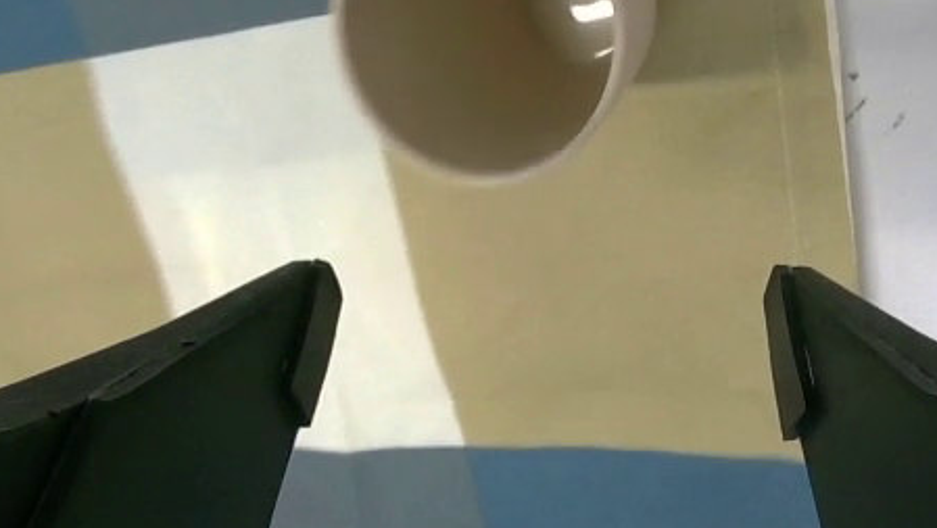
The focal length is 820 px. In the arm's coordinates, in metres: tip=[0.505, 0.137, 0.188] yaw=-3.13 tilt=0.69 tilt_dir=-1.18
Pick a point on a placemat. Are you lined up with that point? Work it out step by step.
Placemat: pixel (549, 464)
Where the gripper would land, going straight down: (697, 132)
Offset right in the image ≈ -0.059 m
Offset up in the image ≈ -0.150 m
Image right, in the arm's axes = (cos(yaw), sin(yaw)) = (cos(-3.13), sin(-3.13)) = (-1.000, -0.012)
Image up, in the arm's axes = (-sin(yaw), cos(yaw)) = (0.012, -1.000)
Move = offset right × image right + offset up × image up = -0.059 × (-1.000, -0.012) + (-0.150) × (0.012, -1.000) = (0.057, 0.151) m
New position = tip + move = (0.505, 0.137) + (0.057, 0.151) = (0.562, 0.288) m
Length of the move = √(0.057² + 0.151²) = 0.161 m
Lined up (within 0.02 m)? 0.161 ≥ 0.02, so no
